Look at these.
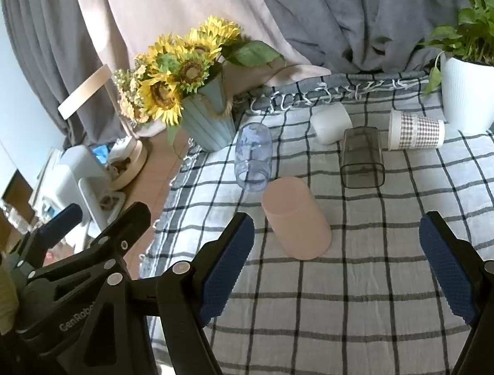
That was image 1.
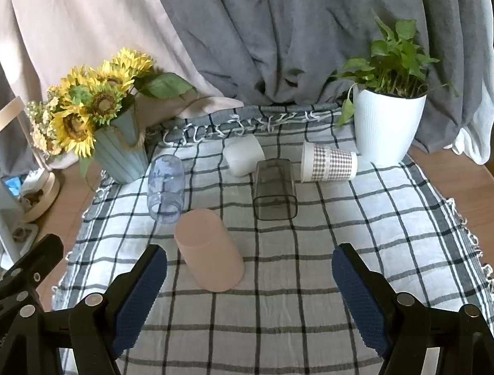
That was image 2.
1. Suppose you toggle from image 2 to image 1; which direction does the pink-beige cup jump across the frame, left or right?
Right
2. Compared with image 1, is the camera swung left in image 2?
No
